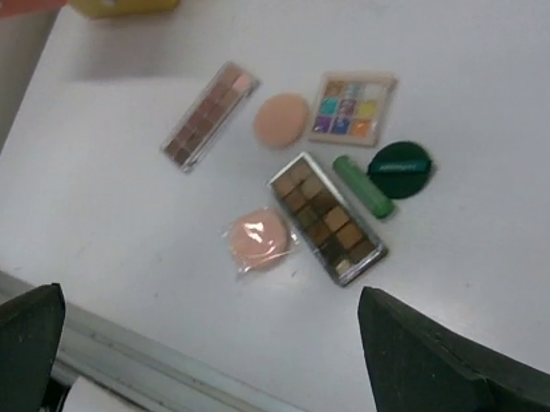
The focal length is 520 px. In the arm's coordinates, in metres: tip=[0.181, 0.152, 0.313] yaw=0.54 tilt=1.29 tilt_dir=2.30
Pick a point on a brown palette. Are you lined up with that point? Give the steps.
Brown palette: at (342, 239)
Spot straight below the gripper: (445, 380)
Offset right in the image ≈ -0.069 m
Offset up in the image ≈ 0.121 m
Image right, in the arm's axes = (cos(yaw), sin(yaw)) = (cos(0.54), sin(0.54)) = (0.858, 0.514)
Image up, in the arm's axes = (-sin(yaw), cos(yaw)) = (-0.514, 0.858)
Move = offset right * image right + offset up * image up = -0.069 * (0.858, 0.514) + 0.121 * (-0.514, 0.858) = (-0.121, 0.068) m
Goal = tip + move = (0.181, 0.152) + (-0.121, 0.068) = (0.060, 0.220) m
Length of the move = sqrt((-0.121)^2 + 0.068^2) = 0.139 m
Lined up (within 0.02 m)? 0.139 >= 0.02, so no
